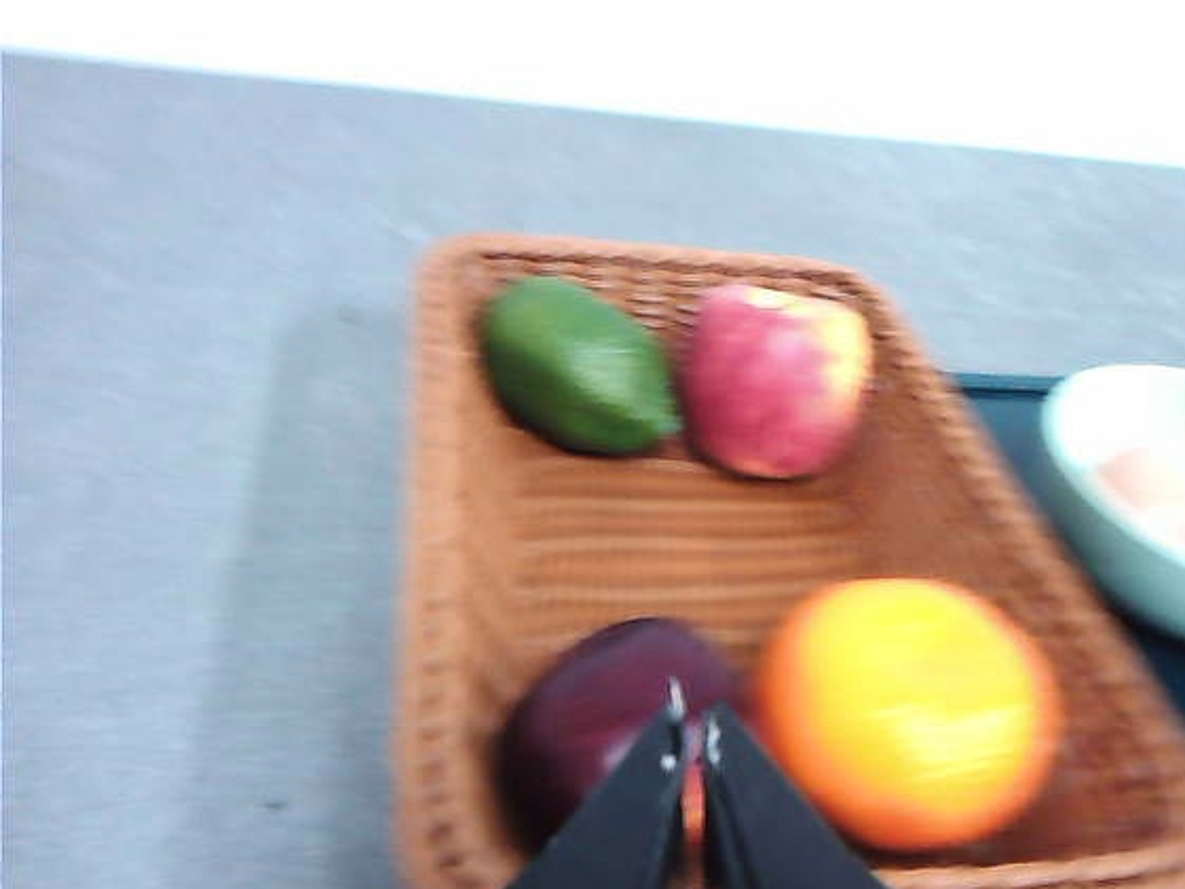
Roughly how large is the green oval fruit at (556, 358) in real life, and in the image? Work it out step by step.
True size ≈ 8.4 cm
Edges: (485, 313), (674, 433)
Size in pixels = √((674 − 485)² + (433 − 313)²) = 224 px
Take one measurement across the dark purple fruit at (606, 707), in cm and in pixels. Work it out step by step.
True size ≈ 6.0 cm
Edges: (501, 788), (699, 637)
Size in pixels = √((699 − 501)² + (788 − 637)²) = 249 px
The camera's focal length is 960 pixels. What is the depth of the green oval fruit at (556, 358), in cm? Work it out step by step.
Distance from the camera = focal length × true size / size in pixels = 960 × 8.4 / 224 = 36.0 cm
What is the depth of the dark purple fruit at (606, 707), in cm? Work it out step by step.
Distance from the camera = focal length × true size / size in pixels = 960 × 6.0 / 249 = 23.1 cm
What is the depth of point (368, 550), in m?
0.342
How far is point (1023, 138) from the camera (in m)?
0.770
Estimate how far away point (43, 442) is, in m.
0.354
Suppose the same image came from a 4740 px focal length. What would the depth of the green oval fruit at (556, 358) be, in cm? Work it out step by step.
Distance from the camera = focal length × true size / size in pixels = 4740 × 8.4 / 224 = 177.8 cm
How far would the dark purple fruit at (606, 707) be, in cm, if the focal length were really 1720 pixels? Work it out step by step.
Distance from the camera = focal length × true size / size in pixels = 1720 × 6.0 / 249 = 41.4 cm
